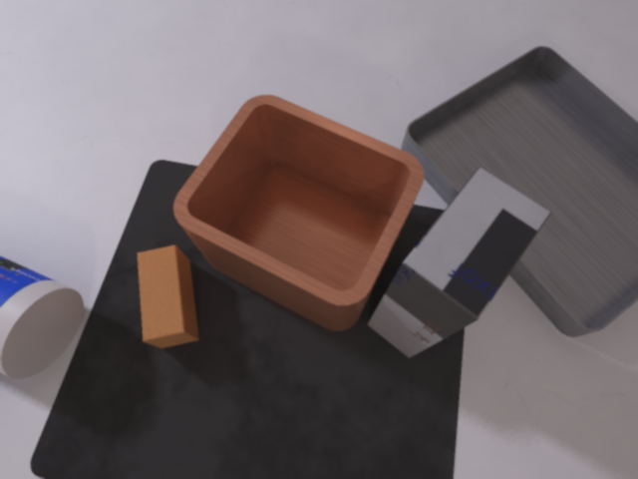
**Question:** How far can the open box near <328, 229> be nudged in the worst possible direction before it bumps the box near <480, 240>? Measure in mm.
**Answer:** 9

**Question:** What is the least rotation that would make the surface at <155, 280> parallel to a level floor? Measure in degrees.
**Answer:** 0

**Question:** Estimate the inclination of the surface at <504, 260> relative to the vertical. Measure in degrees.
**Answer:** 90

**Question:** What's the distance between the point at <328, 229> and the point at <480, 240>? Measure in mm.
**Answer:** 173

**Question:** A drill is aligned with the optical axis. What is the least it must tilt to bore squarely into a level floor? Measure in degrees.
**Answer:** 22

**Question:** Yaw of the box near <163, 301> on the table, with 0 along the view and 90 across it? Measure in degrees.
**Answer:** 12

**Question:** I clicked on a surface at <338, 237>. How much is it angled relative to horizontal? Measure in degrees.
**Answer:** 0

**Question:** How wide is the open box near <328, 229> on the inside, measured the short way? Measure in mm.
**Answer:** 99

